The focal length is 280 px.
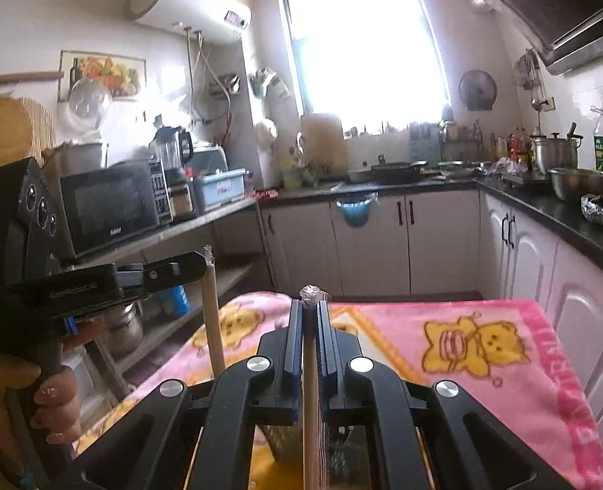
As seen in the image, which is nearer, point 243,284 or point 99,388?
point 99,388

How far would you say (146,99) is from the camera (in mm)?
1244

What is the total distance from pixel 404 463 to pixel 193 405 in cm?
5.7

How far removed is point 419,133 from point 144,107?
176.1cm

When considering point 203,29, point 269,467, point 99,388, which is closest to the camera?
point 269,467

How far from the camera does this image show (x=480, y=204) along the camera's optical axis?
1.224 metres

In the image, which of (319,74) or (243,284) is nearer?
(243,284)

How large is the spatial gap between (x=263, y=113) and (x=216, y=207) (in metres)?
0.951

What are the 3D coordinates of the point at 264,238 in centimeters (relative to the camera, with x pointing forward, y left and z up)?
(168.2, 22.3, 3.7)

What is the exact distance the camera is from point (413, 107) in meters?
1.724

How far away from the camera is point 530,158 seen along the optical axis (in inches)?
46.40

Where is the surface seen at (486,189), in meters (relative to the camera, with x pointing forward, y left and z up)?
(1.059, -0.848, 0.252)

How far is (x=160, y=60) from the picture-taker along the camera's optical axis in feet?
4.192

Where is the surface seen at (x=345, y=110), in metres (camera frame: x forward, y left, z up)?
(1.924, -0.326, 1.017)

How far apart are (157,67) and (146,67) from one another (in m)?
0.094

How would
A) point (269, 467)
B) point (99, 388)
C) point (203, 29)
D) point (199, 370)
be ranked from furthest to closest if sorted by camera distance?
1. point (203, 29)
2. point (99, 388)
3. point (199, 370)
4. point (269, 467)

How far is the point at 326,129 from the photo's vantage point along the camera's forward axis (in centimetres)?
190.9

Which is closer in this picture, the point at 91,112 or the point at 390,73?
the point at 91,112

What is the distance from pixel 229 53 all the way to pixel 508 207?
199.6cm

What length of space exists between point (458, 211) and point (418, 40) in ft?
4.534

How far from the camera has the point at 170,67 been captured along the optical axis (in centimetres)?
135.8

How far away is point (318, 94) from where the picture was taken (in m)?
1.964

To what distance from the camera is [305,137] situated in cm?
191.6
